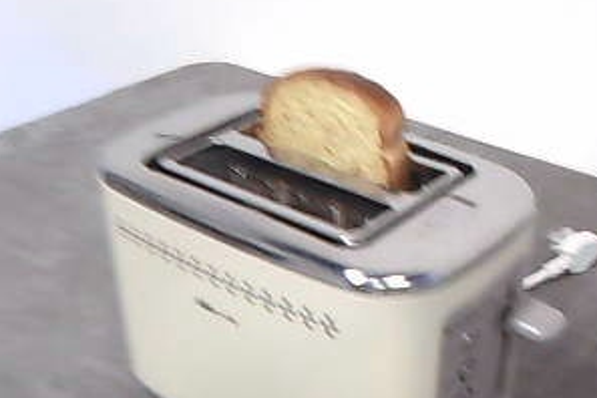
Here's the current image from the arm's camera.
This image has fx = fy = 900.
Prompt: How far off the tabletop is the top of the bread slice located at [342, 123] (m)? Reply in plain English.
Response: Measured up from the tabletop, the highest point of the bread slice located at [342, 123] is at 0.223 m.

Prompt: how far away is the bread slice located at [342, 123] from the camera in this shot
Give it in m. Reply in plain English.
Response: The z-distance from the camera to the bread slice located at [342, 123] is 0.504 m.

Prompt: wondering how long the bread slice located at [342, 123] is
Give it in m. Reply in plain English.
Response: End to end, the bread slice located at [342, 123] spans about 0.087 m.

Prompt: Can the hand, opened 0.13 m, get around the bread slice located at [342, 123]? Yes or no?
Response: yes

